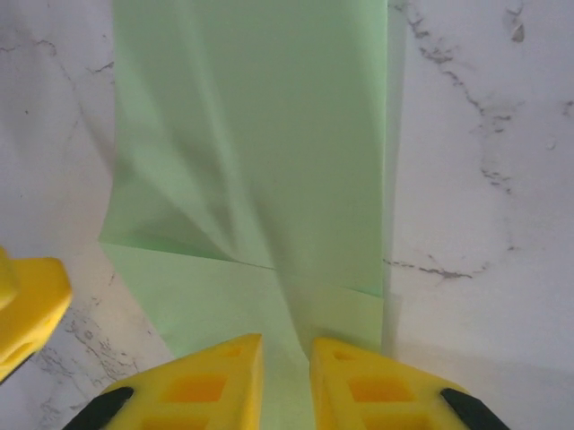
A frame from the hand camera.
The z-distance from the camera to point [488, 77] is 7.0 centimetres.
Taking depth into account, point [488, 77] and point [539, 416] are 6.9 centimetres apart.
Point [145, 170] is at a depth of 12.1 centimetres.
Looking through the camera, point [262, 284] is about 10.1 centimetres away.
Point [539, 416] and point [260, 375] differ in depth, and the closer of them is point [539, 416].
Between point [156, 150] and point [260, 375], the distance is 7.8 centimetres.
